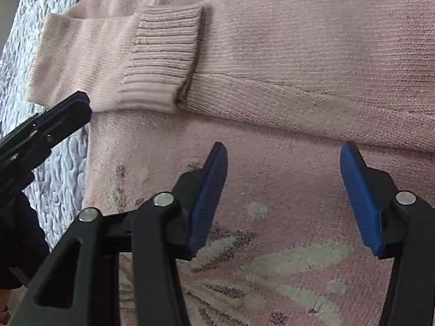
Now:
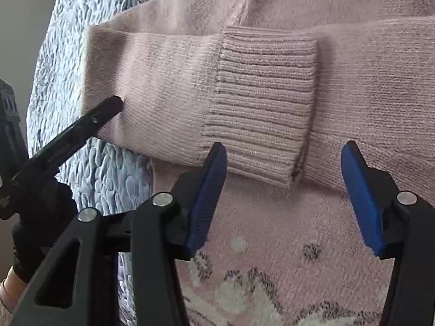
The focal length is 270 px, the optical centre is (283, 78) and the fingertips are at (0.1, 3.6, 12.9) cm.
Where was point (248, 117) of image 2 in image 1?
[152, 65]
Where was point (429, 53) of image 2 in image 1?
[279, 6]
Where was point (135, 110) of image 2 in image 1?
[77, 77]
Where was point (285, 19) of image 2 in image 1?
out of view
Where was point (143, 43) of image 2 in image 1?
[88, 26]
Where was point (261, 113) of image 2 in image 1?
[160, 61]
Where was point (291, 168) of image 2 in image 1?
[175, 96]
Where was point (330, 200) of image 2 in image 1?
[206, 124]
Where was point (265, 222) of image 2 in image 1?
[160, 148]
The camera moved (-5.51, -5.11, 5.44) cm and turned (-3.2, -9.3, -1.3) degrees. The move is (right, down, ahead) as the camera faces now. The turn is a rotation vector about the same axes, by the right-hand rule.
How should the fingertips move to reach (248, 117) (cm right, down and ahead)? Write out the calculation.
Same point in image 1: (152, 65)
Lens distortion: significant, but it mostly cancels in the depth
With the camera's turn undone = (152, 65) rotated by (3.2, 9.3, 1.3) degrees = (203, 49)
Disparity in y = 49 - 117 = -68 px
Pixels from centre = 49 - 78 = -29 px
Depth = (focal length * move down - pixels from centre * move ahead) / disparity = (270 * (-5.11) - (-29) * 5.44) / (-68) = (-1379.7 - (-157.76)) / (-68) = -1221.94 / (-68) = 18.0 cm
Right of the camera = (x - centre x) * depth / focal length = (248 - 283) * 18.0 / 270 = -2.3 cm
Down from the camera = (y - centre y) * depth / focal length = (117 - 78) * 18.0 / 270 = 2.6 cm
Offset = (right, down, depth) - fingertips = (-2.3, 2.6, 18.0) - (0.1, 3.6, 12.9) = (-2.4, -1.0, 5.1) cm
Between the fingers? no
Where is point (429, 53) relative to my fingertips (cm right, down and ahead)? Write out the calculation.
Same point in image 1: (279, 6)
Lens distortion: too large to triangulate
Depth by eye: about 14.2 cm
Right of the camera: about 8.6 cm
Down from the camera: about -1.5 cm
Offset = (right, down, depth) - fingertips = (8.6, -1.5, 14.2) - (0.1, 3.6, 12.9) = (8.5, -5.1, 1.3) cm
Between the fingers? no
